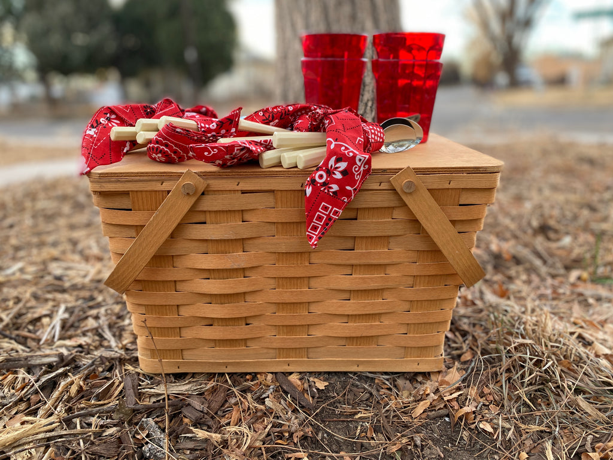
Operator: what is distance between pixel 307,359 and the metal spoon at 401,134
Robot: Pixel 307,359 and the metal spoon at 401,134 sit about 26.6 cm from each other.
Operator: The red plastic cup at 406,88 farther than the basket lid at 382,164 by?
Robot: The red plastic cup at 406,88 is farther from the camera than the basket lid at 382,164 by 10.3 cm.
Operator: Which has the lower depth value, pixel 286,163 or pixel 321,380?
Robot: The nearer to the camera, of pixel 286,163 and pixel 321,380, is pixel 286,163.
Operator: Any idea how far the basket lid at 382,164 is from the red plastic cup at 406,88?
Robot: The basket lid at 382,164 and the red plastic cup at 406,88 are 14.7 cm apart.
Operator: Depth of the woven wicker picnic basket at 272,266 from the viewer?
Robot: From the lens, the woven wicker picnic basket at 272,266 is about 60.7 cm away.
